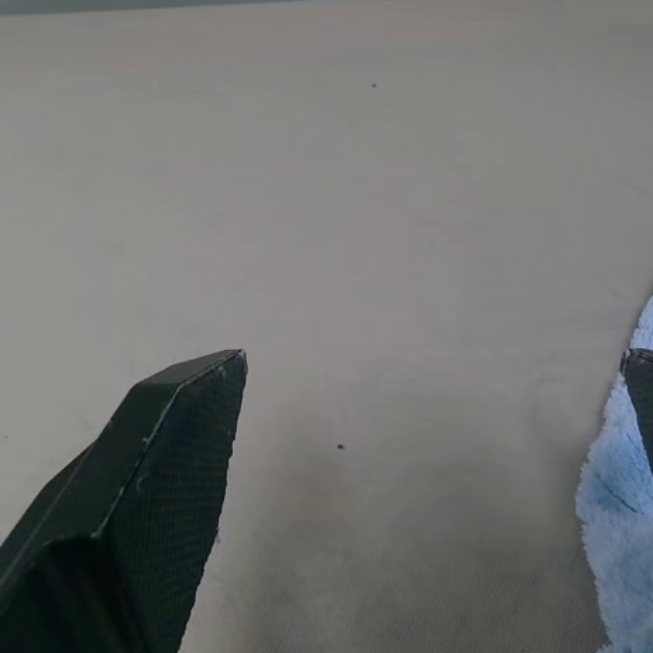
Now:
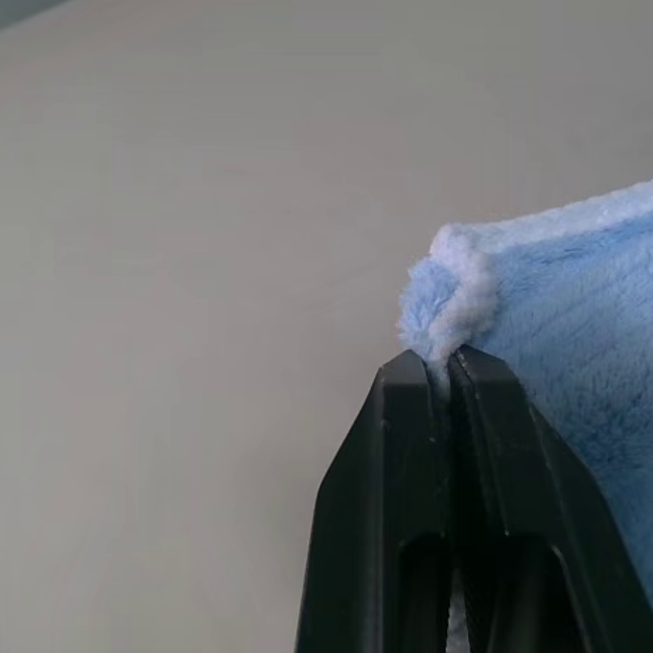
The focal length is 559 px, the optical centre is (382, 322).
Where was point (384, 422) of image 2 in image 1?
on the gripper
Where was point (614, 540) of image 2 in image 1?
on the gripper
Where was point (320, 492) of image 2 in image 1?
on the gripper
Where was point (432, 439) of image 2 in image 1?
on the gripper
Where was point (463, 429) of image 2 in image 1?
on the gripper
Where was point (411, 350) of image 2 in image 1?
moved
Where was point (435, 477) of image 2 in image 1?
on the gripper
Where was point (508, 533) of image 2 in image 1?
on the gripper
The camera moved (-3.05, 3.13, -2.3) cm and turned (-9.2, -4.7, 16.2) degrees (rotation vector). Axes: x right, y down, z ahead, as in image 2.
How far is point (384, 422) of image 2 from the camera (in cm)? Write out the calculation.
Match in image 1: it moves with the camera, so can't triangulate
Depth ≈ 7.1 cm
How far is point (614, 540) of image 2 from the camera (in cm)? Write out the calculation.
Match in image 1: it moves with the camera, so can't triangulate
Depth ≈ 6.2 cm
